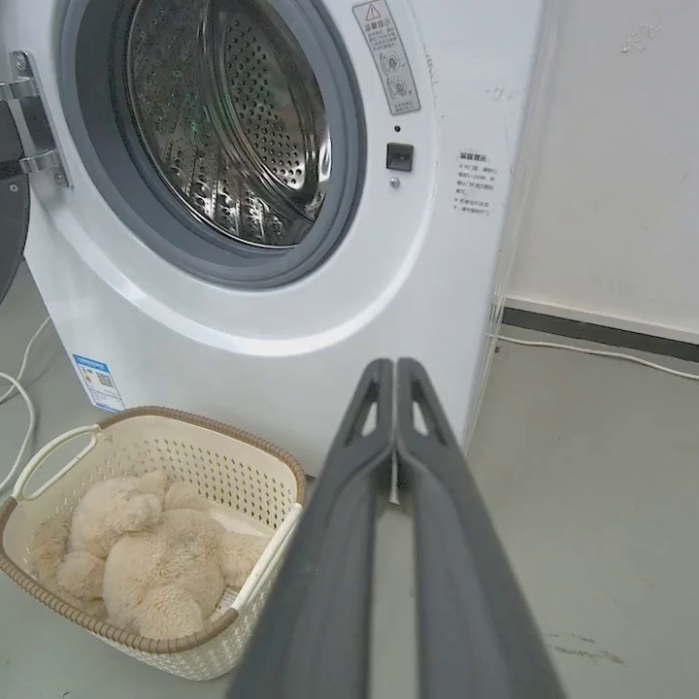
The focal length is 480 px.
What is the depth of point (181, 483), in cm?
62.3
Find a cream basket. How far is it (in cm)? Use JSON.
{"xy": [245, 474], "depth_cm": 60.9}
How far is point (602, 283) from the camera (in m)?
0.924
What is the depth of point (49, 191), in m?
0.555
